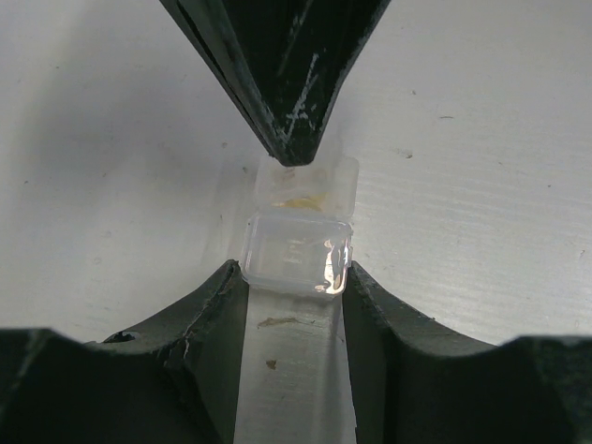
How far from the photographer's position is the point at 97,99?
0.604 ft

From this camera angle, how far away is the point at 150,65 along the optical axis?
191 mm

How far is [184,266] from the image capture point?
0.157m

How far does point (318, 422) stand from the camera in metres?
0.138

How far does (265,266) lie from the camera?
13.3cm

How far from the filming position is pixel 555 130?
0.180 meters

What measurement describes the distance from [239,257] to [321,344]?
0.164 feet

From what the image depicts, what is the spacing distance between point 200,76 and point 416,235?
0.437 feet

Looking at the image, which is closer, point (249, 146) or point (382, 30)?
point (249, 146)

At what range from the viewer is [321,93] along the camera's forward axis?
10.5 cm

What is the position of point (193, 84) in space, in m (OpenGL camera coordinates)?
(-0.052, 0.070, -0.187)

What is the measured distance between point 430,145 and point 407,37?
0.066 m

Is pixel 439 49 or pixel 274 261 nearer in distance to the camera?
pixel 274 261

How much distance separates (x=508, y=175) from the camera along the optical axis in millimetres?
172

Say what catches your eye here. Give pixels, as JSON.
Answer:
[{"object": "small clear container", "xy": [295, 252]}]

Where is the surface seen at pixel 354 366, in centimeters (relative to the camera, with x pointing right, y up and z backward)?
(1.8, -4.5, -11.4)

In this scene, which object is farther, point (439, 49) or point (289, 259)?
point (439, 49)

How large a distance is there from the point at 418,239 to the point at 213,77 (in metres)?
0.130
